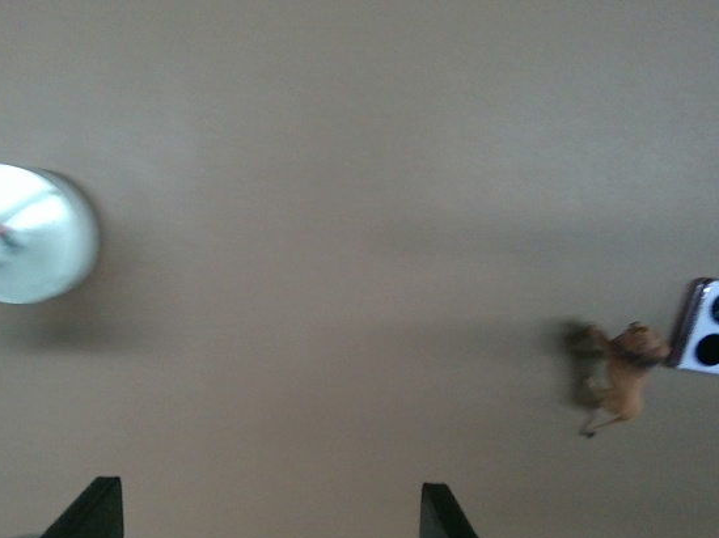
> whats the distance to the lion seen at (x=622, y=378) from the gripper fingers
39.9 cm
